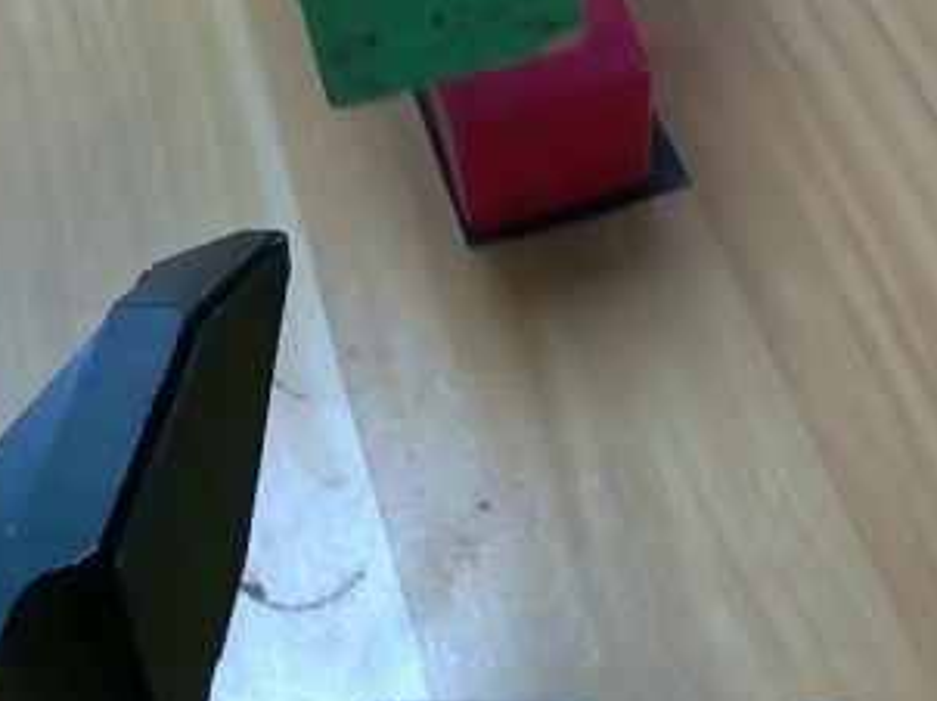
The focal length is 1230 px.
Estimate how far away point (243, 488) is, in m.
0.11
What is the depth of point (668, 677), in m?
0.21
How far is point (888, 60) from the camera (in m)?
0.28
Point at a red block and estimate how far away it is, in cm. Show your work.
Position in the image: (544, 134)
Edge pixels: (437, 116), (643, 47)
Size in the image = sqrt((643 - 437)**2 + (116 - 47)**2) = 217 px
True size ~ 4.0 cm
Distance = focal length * true size / size in the image = 1230 * 4.0 / 217 = 22.7 cm
